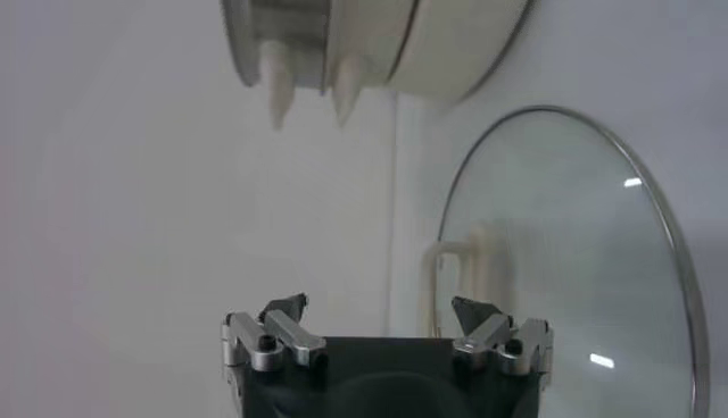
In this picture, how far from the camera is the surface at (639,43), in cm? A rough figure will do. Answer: Approximately 18 cm
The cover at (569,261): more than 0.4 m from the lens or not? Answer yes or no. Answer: No
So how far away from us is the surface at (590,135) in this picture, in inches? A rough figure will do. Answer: Approximately 8 in
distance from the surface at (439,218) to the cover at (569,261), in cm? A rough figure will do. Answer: Approximately 21 cm
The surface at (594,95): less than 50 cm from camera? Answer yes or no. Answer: Yes
